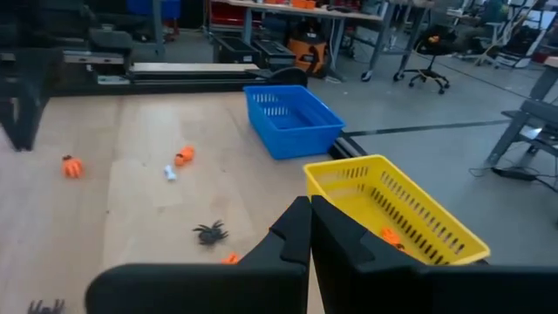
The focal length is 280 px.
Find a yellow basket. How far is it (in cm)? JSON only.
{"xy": [363, 184], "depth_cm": 35.6}
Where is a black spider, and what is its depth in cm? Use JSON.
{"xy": [212, 235], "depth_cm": 28.5}
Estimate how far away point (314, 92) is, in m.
3.08
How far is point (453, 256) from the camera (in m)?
0.26
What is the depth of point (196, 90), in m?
0.56
